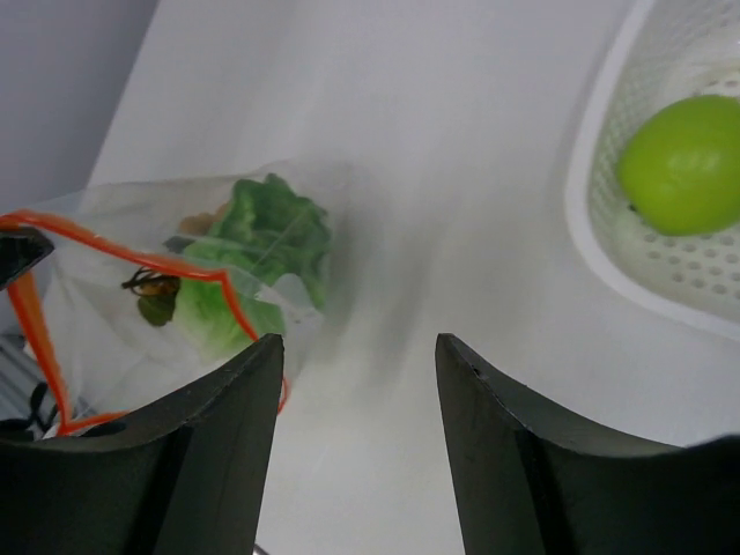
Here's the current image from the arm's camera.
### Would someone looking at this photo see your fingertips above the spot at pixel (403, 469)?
Yes.

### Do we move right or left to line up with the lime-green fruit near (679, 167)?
Right.

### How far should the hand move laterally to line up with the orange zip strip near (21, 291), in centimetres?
Left by 17.2 cm.

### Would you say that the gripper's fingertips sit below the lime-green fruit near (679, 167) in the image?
Yes.

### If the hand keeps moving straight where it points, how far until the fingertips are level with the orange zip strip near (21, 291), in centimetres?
6.1 cm.

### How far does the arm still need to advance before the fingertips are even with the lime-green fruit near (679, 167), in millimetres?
127 mm.

